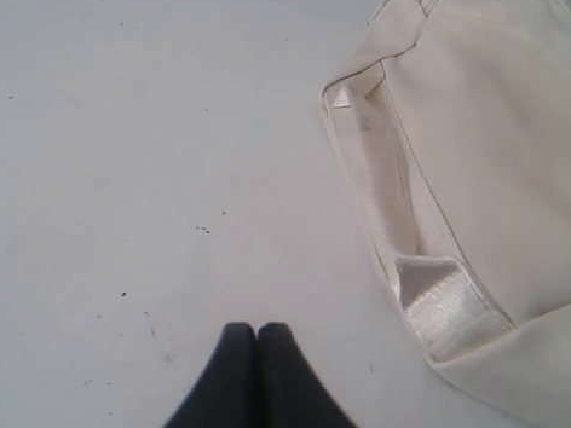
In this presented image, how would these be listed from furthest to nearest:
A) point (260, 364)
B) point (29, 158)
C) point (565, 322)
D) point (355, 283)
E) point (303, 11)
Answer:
1. point (303, 11)
2. point (29, 158)
3. point (355, 283)
4. point (565, 322)
5. point (260, 364)

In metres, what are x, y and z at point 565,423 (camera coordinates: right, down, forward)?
(0.104, 0.078, 0.232)

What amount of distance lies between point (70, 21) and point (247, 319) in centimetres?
36.8

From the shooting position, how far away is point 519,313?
238 mm

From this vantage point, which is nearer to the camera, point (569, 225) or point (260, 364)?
point (260, 364)

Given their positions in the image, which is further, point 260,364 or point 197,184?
point 197,184

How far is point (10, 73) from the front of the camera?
1.522ft

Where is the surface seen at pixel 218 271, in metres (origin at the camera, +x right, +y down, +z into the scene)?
(-0.035, 0.030, 0.310)

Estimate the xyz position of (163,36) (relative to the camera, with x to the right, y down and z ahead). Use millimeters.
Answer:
(-102, -149, 496)

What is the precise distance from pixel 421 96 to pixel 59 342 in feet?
0.749

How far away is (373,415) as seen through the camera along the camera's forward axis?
252 mm

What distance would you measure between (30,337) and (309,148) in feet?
0.653

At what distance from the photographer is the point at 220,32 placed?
49.9 cm

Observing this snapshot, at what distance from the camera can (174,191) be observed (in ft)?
1.169

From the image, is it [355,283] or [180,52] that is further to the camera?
[180,52]

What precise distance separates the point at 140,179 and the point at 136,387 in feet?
0.475

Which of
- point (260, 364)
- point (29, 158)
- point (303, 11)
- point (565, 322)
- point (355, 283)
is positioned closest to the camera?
point (260, 364)

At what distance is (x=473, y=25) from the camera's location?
0.338m

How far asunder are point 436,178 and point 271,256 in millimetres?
92

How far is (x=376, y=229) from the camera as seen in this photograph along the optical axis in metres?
0.281

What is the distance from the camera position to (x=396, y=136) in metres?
0.321

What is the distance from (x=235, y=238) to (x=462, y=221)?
121 millimetres

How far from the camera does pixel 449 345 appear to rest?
0.255 metres
